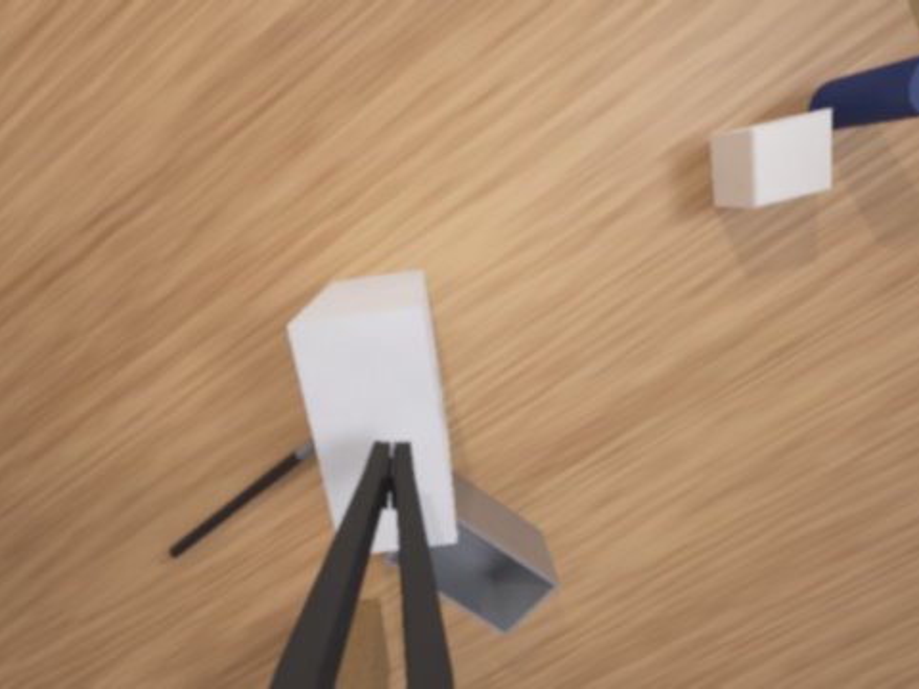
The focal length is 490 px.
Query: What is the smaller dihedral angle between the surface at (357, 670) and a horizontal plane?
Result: 90°
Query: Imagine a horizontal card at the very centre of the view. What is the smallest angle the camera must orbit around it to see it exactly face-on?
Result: 18°
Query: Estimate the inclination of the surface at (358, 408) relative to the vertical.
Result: 90°
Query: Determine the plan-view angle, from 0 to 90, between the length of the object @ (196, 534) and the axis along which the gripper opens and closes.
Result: 40°
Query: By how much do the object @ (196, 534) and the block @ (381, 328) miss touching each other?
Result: 1 inch
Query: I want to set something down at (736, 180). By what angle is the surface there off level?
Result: 90°
